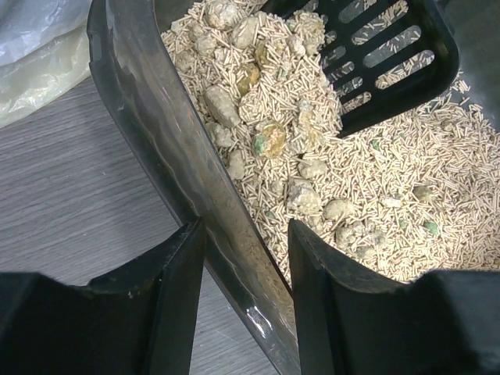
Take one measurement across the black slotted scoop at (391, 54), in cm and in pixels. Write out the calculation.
Physical size ≈ 8.0 cm
Opposite edges: (323, 70), (453, 40)
Size in the image = √((453 − 323)² + (70 − 40)²) = 133 px
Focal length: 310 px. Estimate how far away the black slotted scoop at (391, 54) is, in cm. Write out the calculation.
Depth = focal length × physical size / size in the image = 310 × 8.0 / 133 = 18.6 cm
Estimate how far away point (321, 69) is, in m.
0.208
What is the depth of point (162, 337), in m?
0.075
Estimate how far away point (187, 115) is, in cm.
11.1
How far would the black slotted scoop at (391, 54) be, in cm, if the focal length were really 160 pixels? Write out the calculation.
Depth = focal length × physical size / size in the image = 160 × 8.0 / 133 = 9.6 cm
